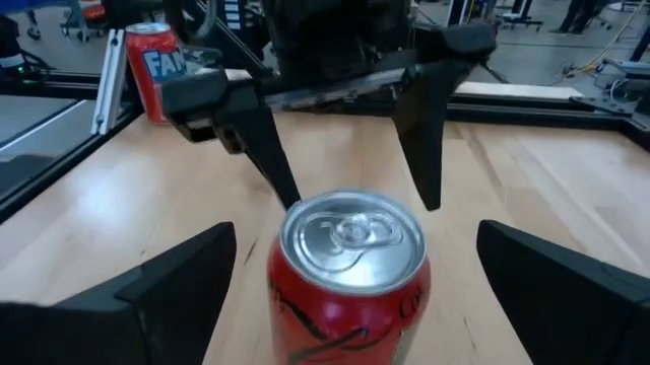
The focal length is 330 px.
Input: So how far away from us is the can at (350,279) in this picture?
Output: 106 mm
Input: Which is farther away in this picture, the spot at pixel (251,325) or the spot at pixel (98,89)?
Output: the spot at pixel (98,89)
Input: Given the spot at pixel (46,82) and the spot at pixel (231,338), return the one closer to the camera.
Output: the spot at pixel (231,338)
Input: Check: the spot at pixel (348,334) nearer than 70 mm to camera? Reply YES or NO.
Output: NO
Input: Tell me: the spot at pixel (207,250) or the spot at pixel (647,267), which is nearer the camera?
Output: the spot at pixel (207,250)
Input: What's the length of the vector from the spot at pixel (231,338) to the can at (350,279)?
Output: 140 mm
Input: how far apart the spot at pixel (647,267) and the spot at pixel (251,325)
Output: 318 mm
